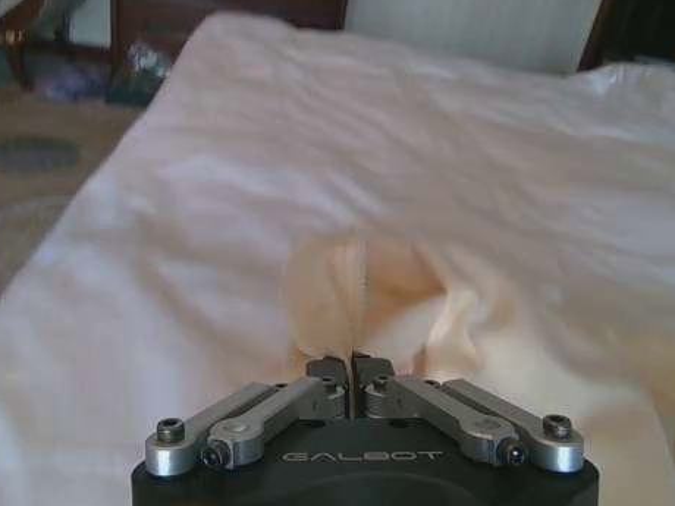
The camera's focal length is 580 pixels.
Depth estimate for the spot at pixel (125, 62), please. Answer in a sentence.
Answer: In this image, the depth of the spot at pixel (125, 62) is roughly 2.852 m.
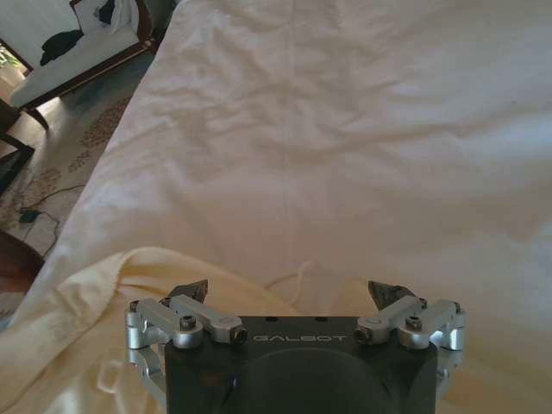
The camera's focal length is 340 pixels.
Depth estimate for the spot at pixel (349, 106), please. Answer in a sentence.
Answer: In this image, the depth of the spot at pixel (349, 106) is roughly 0.414 m.
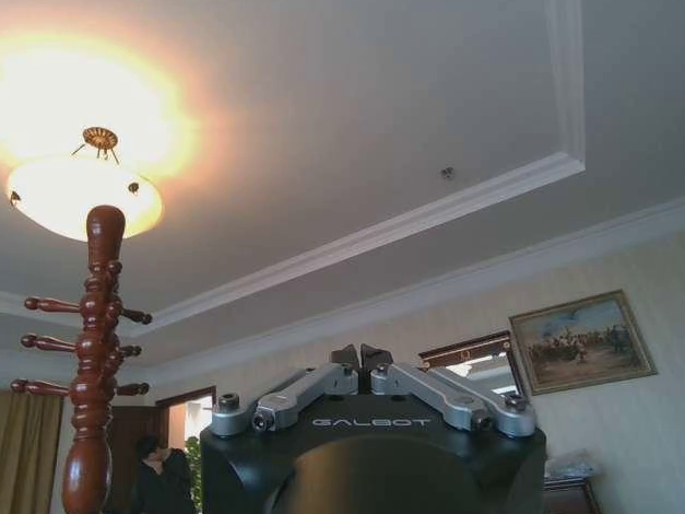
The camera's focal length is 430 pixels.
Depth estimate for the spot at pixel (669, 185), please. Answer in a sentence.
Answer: In this image, the depth of the spot at pixel (669, 185) is roughly 2.906 m.
